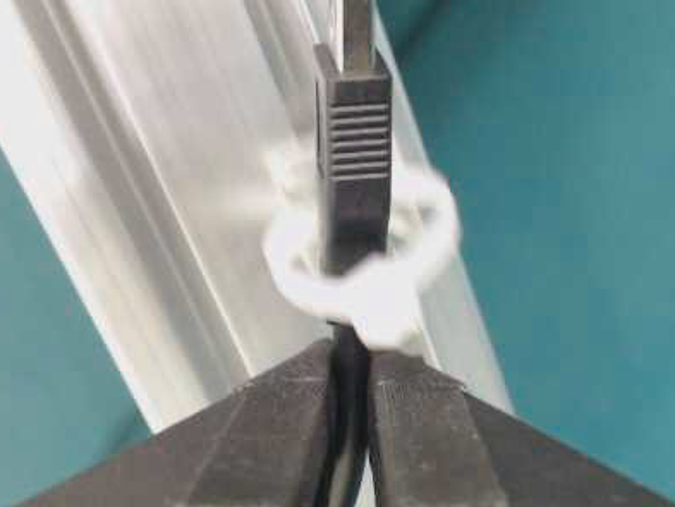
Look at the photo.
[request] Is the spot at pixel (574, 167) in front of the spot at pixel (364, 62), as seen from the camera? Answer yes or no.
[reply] no
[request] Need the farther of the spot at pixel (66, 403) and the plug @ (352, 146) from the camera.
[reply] the spot at pixel (66, 403)
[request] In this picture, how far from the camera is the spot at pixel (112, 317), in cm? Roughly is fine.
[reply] 18 cm
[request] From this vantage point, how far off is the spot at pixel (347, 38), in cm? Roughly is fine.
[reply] 14 cm
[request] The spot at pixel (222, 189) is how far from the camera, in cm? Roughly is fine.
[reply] 17 cm
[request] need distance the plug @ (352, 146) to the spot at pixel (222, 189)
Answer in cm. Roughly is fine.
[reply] 4 cm
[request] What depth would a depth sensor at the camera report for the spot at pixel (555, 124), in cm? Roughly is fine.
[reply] 21 cm
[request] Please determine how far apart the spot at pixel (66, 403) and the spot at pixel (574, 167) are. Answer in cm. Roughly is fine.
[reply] 11 cm
